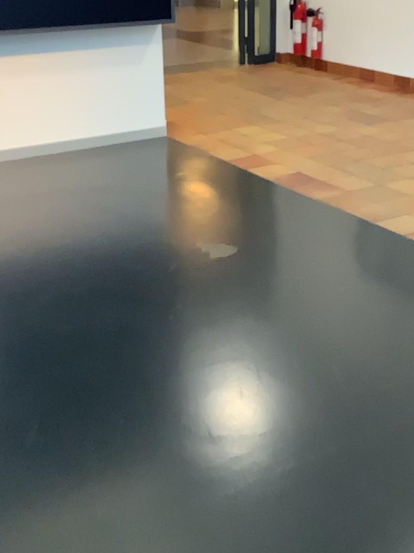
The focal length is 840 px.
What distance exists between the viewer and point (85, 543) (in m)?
2.25

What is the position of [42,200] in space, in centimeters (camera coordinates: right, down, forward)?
(-93, -43, 476)

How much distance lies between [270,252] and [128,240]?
0.71 metres

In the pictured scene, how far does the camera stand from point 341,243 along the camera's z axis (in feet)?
13.6

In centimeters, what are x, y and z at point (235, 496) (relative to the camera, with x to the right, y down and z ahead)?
(8, 61, 241)

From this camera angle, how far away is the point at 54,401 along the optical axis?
2878 millimetres

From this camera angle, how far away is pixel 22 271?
3.89 meters

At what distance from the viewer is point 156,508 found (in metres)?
2.38

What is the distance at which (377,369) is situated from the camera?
3.03 meters

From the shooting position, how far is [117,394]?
2.92 m

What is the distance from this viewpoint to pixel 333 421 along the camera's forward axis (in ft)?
8.98

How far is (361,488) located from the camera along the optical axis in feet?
7.97

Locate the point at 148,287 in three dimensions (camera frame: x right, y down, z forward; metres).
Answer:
(-0.25, 0.05, 3.70)
